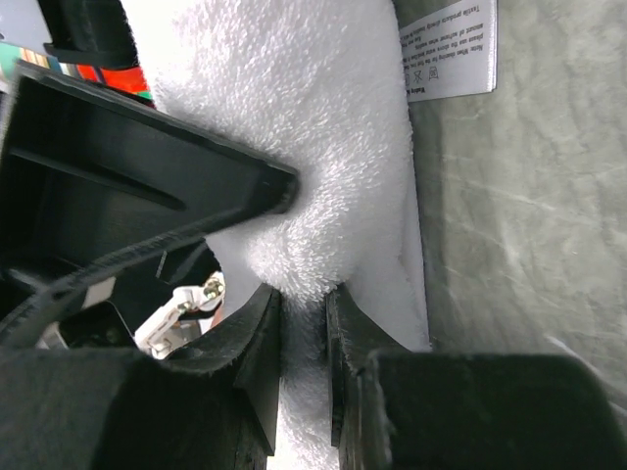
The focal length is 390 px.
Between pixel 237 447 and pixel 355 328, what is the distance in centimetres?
3.5

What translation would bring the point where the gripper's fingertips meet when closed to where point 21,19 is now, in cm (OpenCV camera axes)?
(-22.7, -18.4, 14.6)

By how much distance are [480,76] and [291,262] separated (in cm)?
7.7

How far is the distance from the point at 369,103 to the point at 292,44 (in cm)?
2.8

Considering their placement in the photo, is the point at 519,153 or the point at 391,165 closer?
the point at 519,153

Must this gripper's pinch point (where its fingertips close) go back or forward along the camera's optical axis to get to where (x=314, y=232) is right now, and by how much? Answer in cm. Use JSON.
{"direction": "back", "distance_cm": 3.0}

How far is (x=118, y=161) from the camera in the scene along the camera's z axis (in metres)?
0.114

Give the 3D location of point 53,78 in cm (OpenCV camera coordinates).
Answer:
(-7.1, -4.1, 10.1)

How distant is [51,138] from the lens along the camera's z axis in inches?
4.47

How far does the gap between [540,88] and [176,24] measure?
3.79 inches

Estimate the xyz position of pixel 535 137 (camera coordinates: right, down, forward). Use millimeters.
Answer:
(52, -23, 92)

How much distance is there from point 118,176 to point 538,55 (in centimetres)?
11.5

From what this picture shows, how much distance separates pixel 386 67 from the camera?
0.118 m

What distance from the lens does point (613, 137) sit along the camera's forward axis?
0.248 ft

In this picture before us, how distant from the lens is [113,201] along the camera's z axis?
0.116m

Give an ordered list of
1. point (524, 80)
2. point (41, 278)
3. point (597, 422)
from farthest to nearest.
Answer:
1. point (41, 278)
2. point (524, 80)
3. point (597, 422)

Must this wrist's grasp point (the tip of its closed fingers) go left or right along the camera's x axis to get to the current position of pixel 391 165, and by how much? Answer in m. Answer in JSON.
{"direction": "right", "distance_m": 0.028}

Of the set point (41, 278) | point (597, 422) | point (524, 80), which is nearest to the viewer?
point (597, 422)

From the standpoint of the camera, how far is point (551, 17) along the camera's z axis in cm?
8.2

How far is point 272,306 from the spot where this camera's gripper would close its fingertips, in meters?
0.041

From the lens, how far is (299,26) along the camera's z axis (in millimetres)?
106

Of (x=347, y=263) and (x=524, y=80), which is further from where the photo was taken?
(x=347, y=263)

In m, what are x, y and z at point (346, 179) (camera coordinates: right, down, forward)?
(0.008, -0.016, 0.119)

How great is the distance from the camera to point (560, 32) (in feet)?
0.266

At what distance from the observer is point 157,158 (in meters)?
0.112

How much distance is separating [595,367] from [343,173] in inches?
3.21
